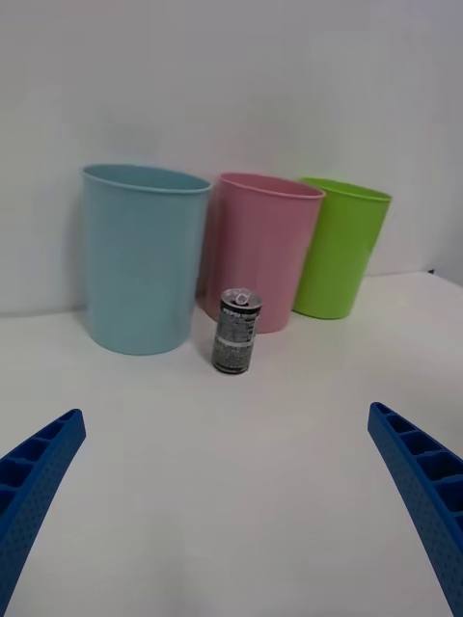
Q1. I'm wondering whether the can is less wide than 100 mm. (yes/no)
A1. yes

Q2. Need to know how long the can is before moving on. (Unit: millimetres) Just the number.
A2. 113

Q3. Tell me the distance between the camera and the can. (Unit: millimetres) Just the number.
A3. 468

